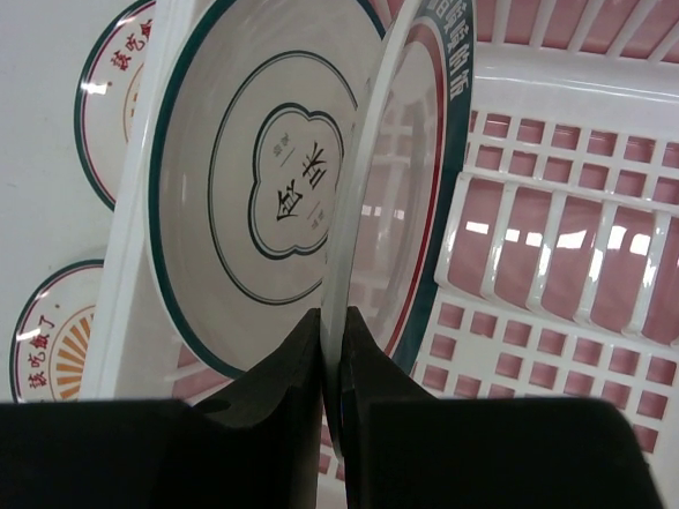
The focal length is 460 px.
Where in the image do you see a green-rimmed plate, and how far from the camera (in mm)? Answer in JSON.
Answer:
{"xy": [424, 151], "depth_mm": 208}

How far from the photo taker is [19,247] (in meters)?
0.393

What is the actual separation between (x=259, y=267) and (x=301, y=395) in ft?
0.416

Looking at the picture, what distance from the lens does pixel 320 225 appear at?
0.236 m

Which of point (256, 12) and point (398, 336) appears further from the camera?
point (398, 336)

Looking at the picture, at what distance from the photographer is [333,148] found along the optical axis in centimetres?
23.2

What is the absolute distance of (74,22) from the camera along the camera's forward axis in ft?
1.241

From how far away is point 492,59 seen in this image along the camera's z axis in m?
0.262

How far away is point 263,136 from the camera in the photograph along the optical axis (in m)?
0.189

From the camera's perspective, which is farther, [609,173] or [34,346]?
[34,346]

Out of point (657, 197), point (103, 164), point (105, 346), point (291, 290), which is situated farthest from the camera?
point (103, 164)

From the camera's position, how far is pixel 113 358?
187 mm

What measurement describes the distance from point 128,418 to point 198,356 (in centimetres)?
13.5

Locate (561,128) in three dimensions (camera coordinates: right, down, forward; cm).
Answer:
(13.0, -7.4, 26.2)

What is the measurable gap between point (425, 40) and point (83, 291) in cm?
33.1

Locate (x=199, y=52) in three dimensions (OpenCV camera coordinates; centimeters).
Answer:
(-4.2, -6.1, 13.8)

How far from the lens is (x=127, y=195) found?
185mm

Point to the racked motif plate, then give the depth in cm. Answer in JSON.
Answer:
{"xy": [268, 186], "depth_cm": 19.7}

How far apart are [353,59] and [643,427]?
25.3 cm
